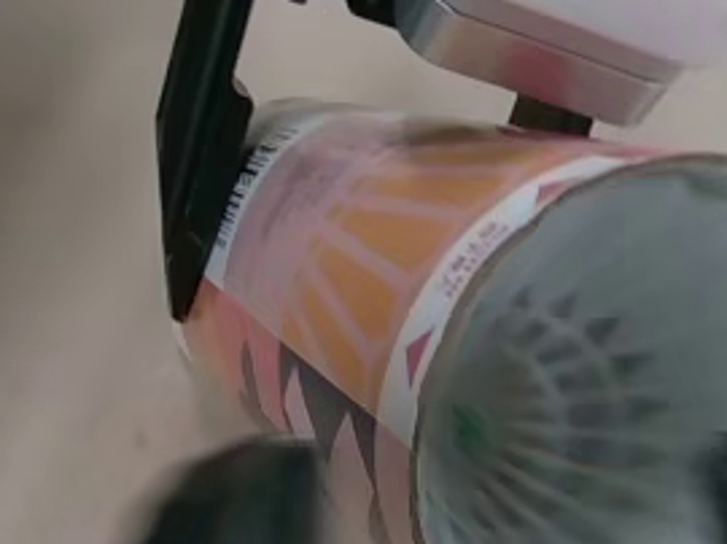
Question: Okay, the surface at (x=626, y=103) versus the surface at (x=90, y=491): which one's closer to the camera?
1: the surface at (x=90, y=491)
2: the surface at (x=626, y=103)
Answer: 2

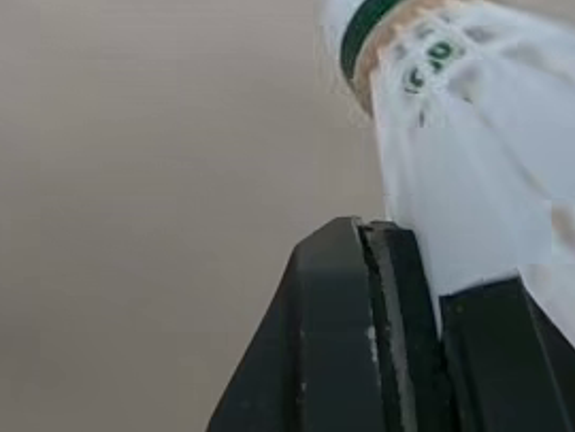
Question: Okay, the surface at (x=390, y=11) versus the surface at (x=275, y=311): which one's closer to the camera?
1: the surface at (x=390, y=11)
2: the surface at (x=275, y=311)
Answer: 2

